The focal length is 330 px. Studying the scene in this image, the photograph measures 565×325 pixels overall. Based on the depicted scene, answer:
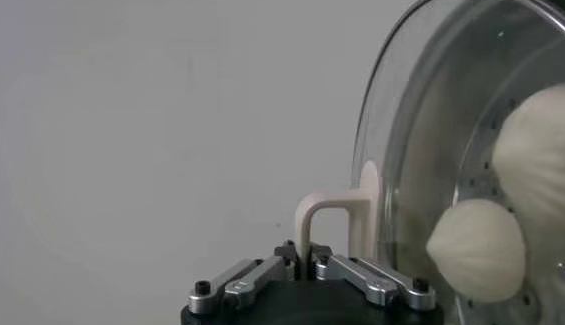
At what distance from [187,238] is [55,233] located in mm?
203

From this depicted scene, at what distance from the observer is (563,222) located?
0.518ft

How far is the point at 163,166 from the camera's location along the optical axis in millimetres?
487

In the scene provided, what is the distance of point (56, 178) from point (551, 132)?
1.890 ft

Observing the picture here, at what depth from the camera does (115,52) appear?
0.478m

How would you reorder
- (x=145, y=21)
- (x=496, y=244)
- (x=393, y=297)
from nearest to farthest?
(x=393, y=297) → (x=496, y=244) → (x=145, y=21)

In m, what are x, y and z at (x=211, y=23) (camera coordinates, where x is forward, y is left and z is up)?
(0.475, 0.102, 0.199)

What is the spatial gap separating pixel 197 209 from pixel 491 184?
1.237 feet

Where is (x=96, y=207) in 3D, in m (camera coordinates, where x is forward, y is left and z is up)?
(0.492, 0.281, -0.068)

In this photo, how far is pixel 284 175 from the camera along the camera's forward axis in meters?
0.487

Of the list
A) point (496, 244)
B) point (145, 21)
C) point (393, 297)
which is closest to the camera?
point (393, 297)

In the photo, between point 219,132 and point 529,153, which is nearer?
point 529,153

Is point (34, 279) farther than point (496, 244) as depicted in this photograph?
Yes

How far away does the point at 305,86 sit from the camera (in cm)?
48.0

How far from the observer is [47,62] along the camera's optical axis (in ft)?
1.570

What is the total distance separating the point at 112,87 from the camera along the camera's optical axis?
18.92 inches

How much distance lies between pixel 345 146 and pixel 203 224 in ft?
0.793

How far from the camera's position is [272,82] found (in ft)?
1.575

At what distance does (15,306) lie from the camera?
1.649ft

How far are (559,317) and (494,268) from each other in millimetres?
40

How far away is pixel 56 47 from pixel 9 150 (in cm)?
16.9

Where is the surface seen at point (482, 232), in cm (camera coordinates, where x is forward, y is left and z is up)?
(22.5, -13.9, -4.9)

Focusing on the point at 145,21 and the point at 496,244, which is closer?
the point at 496,244
